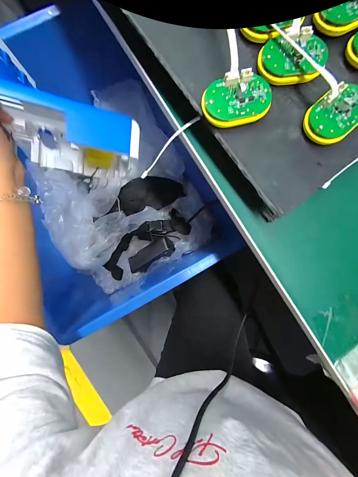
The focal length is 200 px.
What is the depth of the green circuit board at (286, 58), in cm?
16.5
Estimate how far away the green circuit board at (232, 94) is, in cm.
15.9
